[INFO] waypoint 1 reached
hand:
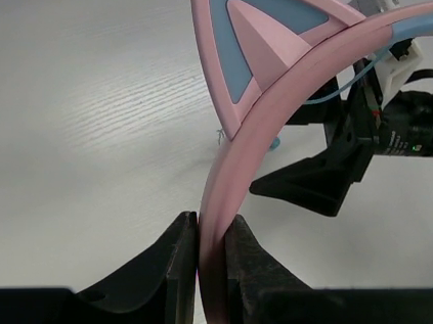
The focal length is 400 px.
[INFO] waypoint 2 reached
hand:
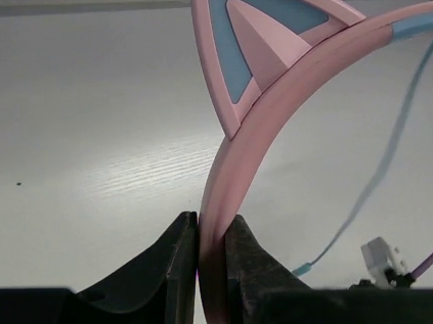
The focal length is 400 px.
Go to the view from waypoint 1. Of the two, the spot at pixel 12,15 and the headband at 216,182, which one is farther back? spot at pixel 12,15
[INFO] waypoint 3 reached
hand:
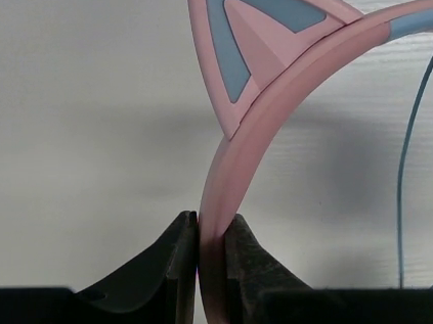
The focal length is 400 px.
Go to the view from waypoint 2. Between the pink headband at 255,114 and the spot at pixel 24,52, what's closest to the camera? pink headband at 255,114
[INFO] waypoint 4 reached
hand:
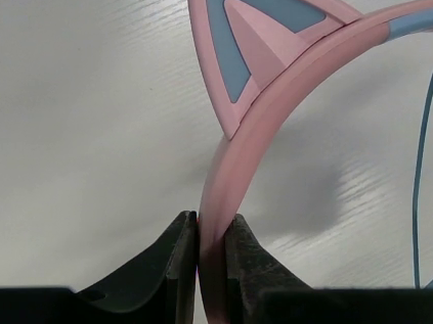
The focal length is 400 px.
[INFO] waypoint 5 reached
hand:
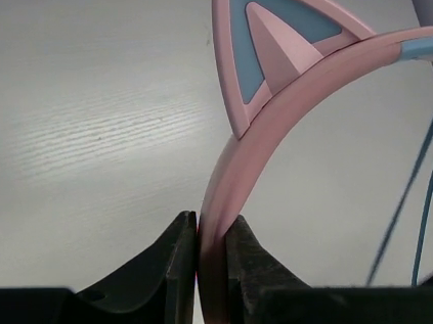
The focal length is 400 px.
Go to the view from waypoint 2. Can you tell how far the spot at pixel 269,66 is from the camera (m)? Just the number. 0.119
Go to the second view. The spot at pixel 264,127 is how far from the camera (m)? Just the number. 0.120
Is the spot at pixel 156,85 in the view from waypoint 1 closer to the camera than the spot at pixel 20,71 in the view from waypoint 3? No
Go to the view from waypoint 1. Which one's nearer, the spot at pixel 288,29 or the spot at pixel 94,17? spot at pixel 288,29
